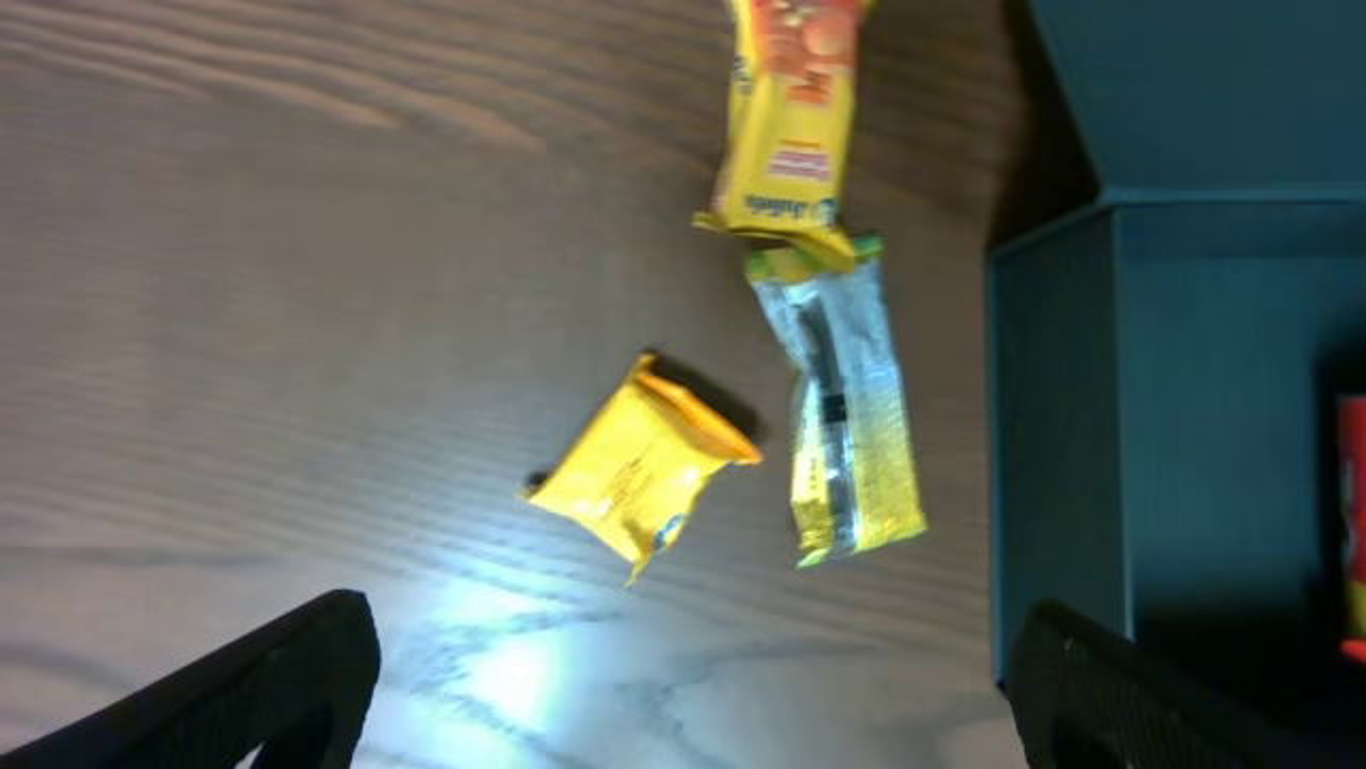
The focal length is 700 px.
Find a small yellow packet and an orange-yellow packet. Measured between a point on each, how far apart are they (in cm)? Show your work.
Small yellow packet: pixel (656, 445), depth: about 25.6 cm
Orange-yellow packet: pixel (775, 201), depth: about 25.6 cm
Offset in the image plane: about 10.0 cm
Depth offset = 25.6 - 25.6 = 0.0 cm
Distance = sqrt(offset in the image plane^2 + depth offset^2) = sqrt(10.0^2 + 0.0^2) = 10.0 cm
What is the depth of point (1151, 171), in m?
0.21
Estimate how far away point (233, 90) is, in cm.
27.8
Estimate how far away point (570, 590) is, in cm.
28.2
